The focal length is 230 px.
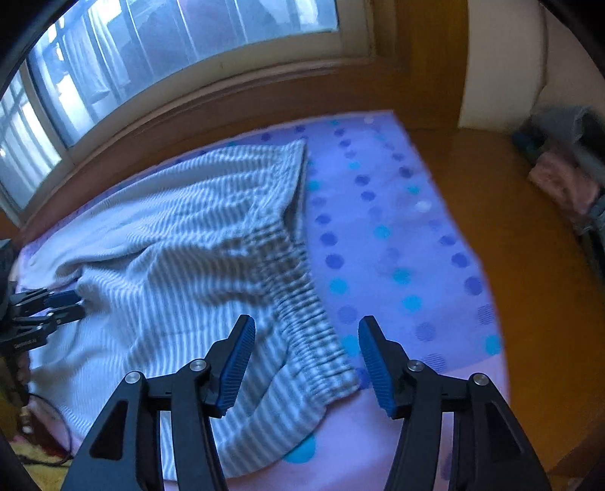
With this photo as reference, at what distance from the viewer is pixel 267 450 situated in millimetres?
93

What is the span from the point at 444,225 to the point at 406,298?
78 mm

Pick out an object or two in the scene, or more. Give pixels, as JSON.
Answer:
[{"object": "wooden ledge", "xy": [529, 264]}]

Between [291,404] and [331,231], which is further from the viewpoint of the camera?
[331,231]

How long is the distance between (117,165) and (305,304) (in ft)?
1.46

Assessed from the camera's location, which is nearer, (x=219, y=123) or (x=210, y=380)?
(x=210, y=380)

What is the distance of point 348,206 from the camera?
0.640ft

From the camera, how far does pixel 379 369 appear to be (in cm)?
8.3

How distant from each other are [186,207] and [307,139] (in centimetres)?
15.8

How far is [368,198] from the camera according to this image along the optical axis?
195mm

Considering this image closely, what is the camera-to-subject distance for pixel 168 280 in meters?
0.15

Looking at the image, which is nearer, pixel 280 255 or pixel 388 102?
pixel 280 255

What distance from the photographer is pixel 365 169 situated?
214 mm

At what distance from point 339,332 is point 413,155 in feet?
0.65

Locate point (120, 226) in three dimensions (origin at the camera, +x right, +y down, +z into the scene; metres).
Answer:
(-0.235, -0.038, 0.227)

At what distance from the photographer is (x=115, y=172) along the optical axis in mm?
319

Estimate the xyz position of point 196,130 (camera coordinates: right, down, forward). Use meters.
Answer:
(-0.165, -0.192, 0.292)

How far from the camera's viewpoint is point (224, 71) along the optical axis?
27.0 cm
